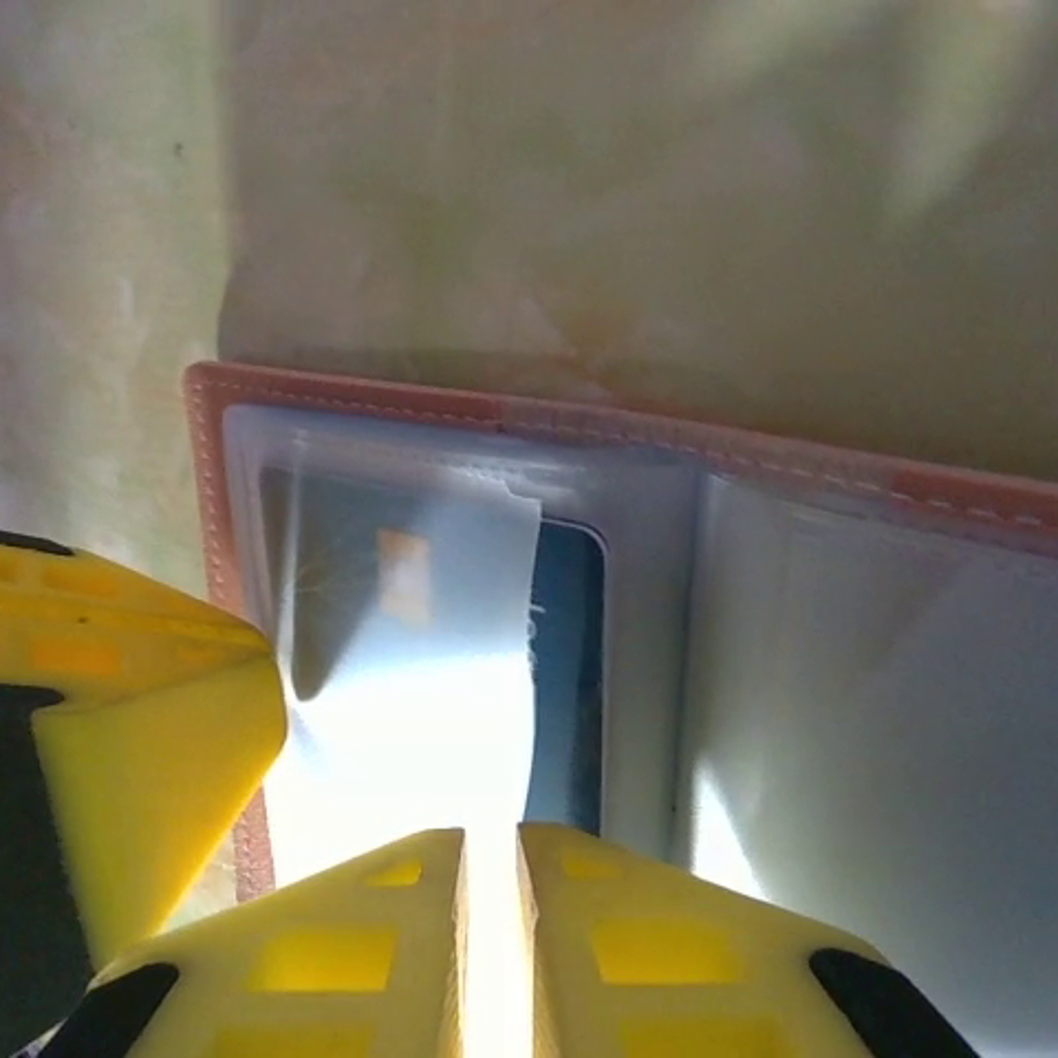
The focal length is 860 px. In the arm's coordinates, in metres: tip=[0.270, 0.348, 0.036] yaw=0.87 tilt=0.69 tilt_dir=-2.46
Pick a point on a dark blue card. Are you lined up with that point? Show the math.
Dark blue card: at (574, 664)
Spot straight below the gripper: (571, 797)
Offset right in the picture ≈ 0.000 m
Offset up in the picture ≈ 0.018 m
Picture right, in the arm's axes = (cos(yaw), sin(yaw)) = (cos(0.87), sin(0.87)) = (0.645, 0.764)
Picture up, in the arm's axes = (-sin(yaw), cos(yaw)) = (-0.764, 0.645)
Move = offset right × picture right + offset up × picture up = 0.000 × (0.645, 0.764) + 0.018 × (-0.764, 0.645) = (-0.014, 0.012) m
Target = tip + move = (0.270, 0.348) + (-0.014, 0.012) = (0.256, 0.360) m
Distance to move = √((-0.014)² + 0.012²) = 0.018 m
Lined up (within 0.02 m)? 0.018 < 0.02, so yes
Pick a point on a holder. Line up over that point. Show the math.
Holder: at (867, 472)
Spot straight below the gripper: (571, 797)
Offset right in the picture ≈ 0.029 m
Offset up in the picture ≈ 0.044 m
Picture right, in the arm's axes = (cos(yaw), sin(yaw)) = (cos(0.87), sin(0.87)) = (0.645, 0.764)
Picture up, in the arm's axes = (-sin(yaw), cos(yaw)) = (-0.764, 0.645)
Move = offset right × picture right + offset up × picture up = 0.029 × (0.645, 0.764) + 0.044 × (-0.764, 0.645) = (-0.015, 0.051) m
Target = tip + move = (0.270, 0.348) + (-0.015, 0.051) = (0.255, 0.399) m
Distance to move = √((-0.015)² + 0.051²) = 0.053 m
Lined up already (within 0.02 m)? 0.053 ≥ 0.02, so no
